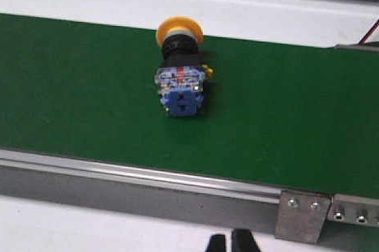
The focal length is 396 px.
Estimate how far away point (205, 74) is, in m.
0.32
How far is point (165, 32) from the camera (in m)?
0.32
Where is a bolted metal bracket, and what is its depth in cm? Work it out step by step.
Pixel: (302, 217)
Endpoints: (278, 213), (324, 220)
Span in pixels = sqrt((324 - 278)**2 + (220 - 213)**2) = 47 px
Real span ~ 3.4 cm
Depth = focal length * real span / span in pixels = 396 * 3.4 / 47 = 28.6 cm
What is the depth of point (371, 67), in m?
0.33
